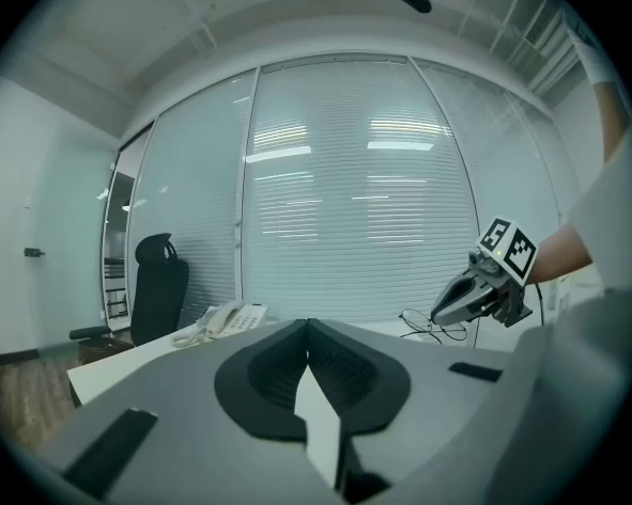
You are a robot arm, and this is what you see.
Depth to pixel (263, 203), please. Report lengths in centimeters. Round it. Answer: around 68 cm
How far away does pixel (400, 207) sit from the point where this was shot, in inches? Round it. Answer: around 25 in
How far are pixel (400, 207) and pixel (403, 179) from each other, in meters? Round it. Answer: around 0.14 m
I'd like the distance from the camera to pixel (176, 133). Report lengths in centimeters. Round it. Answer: around 79 cm
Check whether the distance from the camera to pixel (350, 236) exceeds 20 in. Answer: yes
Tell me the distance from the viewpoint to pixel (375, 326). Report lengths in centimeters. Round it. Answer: around 57 cm
